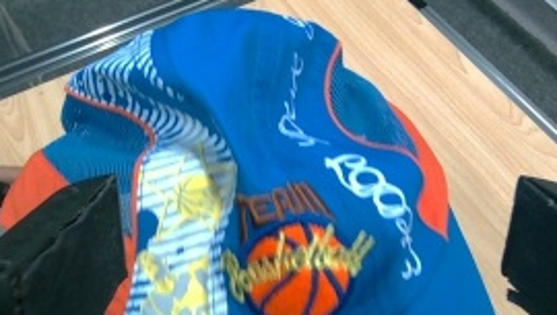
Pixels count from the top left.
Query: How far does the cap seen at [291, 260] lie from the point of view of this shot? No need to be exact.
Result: approx. 12 centimeters
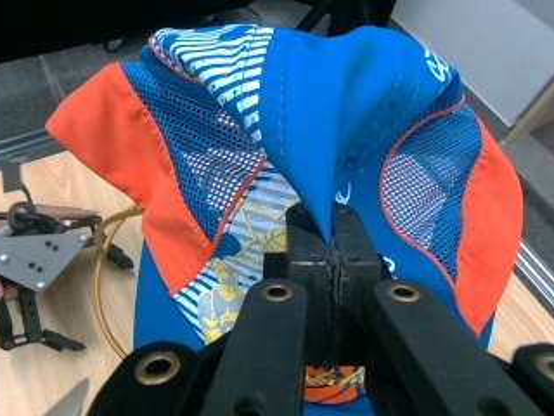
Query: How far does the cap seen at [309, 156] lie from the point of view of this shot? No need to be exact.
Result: approx. 9 centimeters
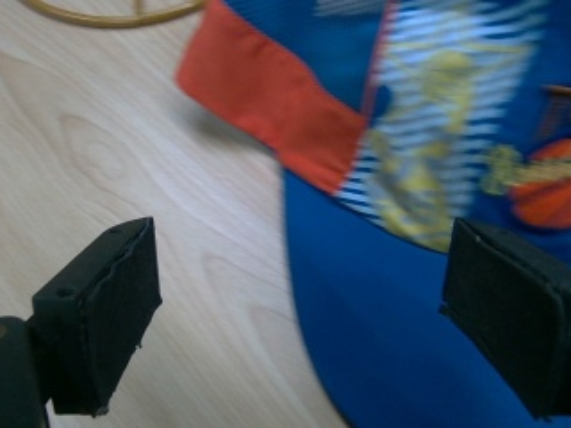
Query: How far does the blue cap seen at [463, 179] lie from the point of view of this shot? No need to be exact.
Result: approx. 12 centimeters
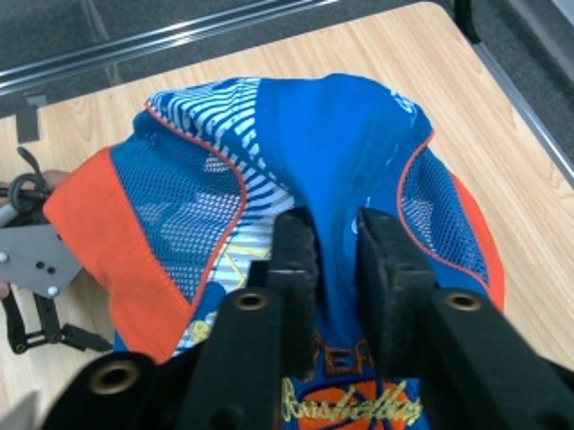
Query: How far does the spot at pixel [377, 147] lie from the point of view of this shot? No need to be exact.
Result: approx. 14 centimeters
